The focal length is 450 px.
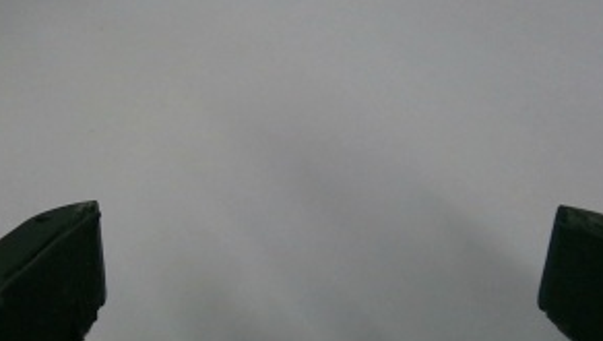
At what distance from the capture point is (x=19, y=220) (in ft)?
0.541

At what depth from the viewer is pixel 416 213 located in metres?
0.161

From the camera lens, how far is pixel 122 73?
21.1 centimetres

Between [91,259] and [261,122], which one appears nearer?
[91,259]

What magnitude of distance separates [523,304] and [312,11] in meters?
0.167

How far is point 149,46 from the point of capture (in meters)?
0.223

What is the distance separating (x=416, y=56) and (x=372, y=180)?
0.074m

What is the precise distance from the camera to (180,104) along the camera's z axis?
0.649 ft

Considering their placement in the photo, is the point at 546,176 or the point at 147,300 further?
the point at 546,176

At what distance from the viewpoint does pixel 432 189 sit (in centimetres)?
16.8

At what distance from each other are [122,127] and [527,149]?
0.165m

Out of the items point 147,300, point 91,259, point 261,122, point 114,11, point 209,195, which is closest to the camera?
point 91,259

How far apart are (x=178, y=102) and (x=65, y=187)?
6.0cm

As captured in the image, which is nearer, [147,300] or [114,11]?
[147,300]

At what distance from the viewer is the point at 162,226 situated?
0.529 ft

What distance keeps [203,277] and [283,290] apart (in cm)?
2.8

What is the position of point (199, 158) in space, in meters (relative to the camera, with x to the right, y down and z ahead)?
(-0.041, -0.005, 0.179)

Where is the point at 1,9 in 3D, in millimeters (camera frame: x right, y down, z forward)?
(-173, -93, 249)

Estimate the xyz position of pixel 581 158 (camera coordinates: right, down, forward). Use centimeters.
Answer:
(10.5, -0.5, 17.4)

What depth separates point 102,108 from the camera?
0.650 feet

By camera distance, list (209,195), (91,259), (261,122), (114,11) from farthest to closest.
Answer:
1. (114,11)
2. (261,122)
3. (209,195)
4. (91,259)

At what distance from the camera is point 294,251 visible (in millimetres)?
154
